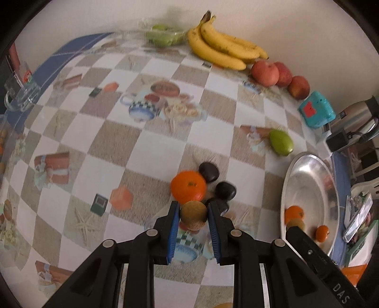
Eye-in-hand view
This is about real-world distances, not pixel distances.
- How far is it from the point at column 254, row 60 over to the point at column 89, row 178?
- 0.425 m
- Give me the direct distance from the point at column 190, row 238 to the small brown fruit at column 194, row 215.
- 0.068 m
- does the small brown fruit at column 194, row 215 exceed 0.15 m in distance from the camera
- No
- What's the camera's distance to the point at column 198, row 148?
- 0.202 m
- Judging by depth only, is the point at column 254, row 60 nearer to the viewer than the point at column 89, row 178?
- No
- Straight-line distance, the point at column 198, row 148 to the point at column 77, row 125?
- 0.198 m
